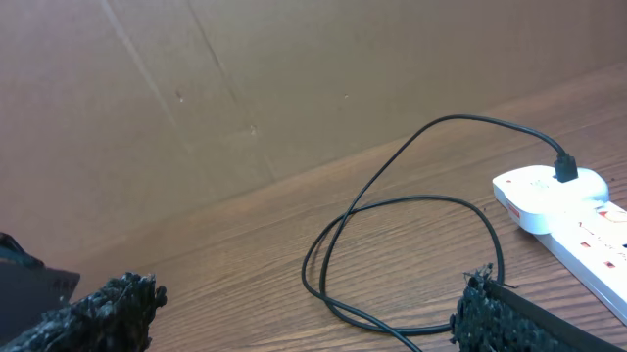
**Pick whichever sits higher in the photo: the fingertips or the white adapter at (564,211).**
In the photo, the white adapter at (564,211) appears higher than the fingertips.

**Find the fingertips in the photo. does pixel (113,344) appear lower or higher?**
Pixel (113,344) is lower in the photo.

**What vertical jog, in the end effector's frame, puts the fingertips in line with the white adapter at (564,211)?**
It's 2.5 inches down.

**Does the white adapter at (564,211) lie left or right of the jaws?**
Easy: right.

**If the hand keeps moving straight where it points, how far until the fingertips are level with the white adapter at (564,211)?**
Roughly 5.9 inches ahead of the tips.

